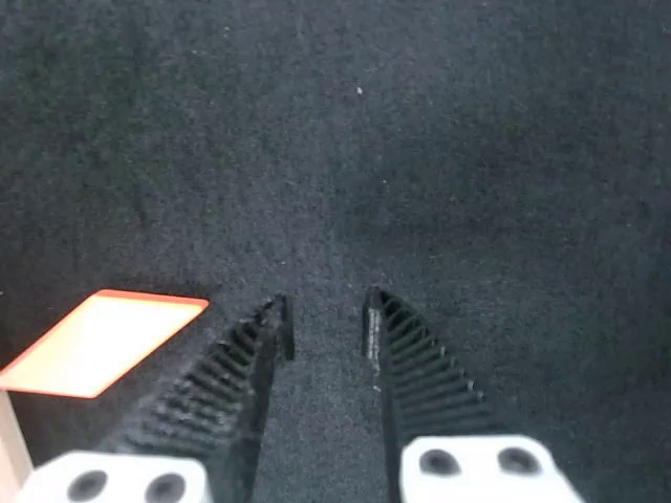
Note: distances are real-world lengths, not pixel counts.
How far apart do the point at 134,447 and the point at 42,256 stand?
0.327ft

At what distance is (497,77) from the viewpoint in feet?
0.470

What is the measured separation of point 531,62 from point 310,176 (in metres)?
0.074

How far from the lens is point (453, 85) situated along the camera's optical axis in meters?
0.144

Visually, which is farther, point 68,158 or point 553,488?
point 68,158

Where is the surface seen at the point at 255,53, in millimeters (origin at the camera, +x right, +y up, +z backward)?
(-22, 57, -143)

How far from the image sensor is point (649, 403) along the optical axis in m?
0.162

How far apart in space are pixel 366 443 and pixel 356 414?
0.037ft

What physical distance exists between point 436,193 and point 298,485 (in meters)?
0.112

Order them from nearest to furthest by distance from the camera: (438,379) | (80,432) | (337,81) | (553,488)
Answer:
(553,488), (438,379), (337,81), (80,432)

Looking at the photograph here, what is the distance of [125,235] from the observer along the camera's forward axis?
152mm

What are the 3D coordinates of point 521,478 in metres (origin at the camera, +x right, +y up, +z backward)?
(0.029, -0.036, -0.073)

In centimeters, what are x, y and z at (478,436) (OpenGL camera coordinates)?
(2.6, -3.3, -8.2)

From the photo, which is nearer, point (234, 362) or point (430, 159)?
point (234, 362)

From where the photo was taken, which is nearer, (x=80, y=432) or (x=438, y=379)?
(x=438, y=379)

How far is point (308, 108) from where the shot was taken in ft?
0.477

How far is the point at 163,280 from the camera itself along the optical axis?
155mm

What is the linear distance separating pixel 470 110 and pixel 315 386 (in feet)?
0.335

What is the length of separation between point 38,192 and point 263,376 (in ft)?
0.332

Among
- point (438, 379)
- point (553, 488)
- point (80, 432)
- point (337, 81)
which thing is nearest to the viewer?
point (553, 488)

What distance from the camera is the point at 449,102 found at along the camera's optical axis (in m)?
0.145

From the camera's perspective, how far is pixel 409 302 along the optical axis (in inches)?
6.13

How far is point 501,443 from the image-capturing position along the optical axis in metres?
0.079
